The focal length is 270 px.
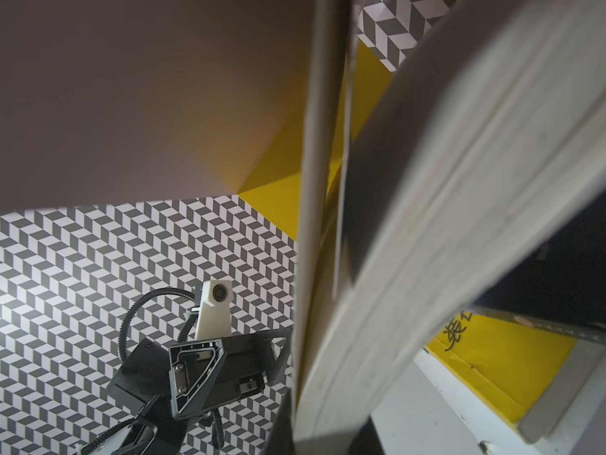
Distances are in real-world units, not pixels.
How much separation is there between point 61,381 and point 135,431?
0.399 m

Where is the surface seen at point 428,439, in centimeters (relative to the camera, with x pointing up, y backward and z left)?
(-26.1, -36.4, -16.4)

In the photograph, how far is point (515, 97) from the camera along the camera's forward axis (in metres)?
0.049

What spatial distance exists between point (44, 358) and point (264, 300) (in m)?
0.482

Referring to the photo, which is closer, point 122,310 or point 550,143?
point 550,143

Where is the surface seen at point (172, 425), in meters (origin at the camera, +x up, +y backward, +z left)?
(-0.237, -0.341, 0.169)

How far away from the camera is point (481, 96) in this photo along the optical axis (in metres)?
0.050

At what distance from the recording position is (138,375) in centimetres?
33.4

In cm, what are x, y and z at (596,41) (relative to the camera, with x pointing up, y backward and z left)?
(2.8, -4.7, -4.7)

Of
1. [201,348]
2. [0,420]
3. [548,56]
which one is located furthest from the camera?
[0,420]

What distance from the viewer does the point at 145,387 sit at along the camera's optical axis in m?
0.333

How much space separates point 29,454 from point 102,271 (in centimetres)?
39.4

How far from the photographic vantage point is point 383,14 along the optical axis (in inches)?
15.36

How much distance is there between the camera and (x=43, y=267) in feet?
1.790

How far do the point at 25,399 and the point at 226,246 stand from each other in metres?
0.514

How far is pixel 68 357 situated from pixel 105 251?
0.747 feet

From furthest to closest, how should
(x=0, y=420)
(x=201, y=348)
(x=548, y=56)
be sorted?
(x=0, y=420) → (x=201, y=348) → (x=548, y=56)

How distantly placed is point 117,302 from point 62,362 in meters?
0.160

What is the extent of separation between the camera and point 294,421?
0.062 meters

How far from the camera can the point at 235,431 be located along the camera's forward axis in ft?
2.292

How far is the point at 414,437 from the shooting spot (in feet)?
1.250

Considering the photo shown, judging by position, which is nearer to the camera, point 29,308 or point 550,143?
point 550,143

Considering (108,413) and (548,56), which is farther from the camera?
(108,413)
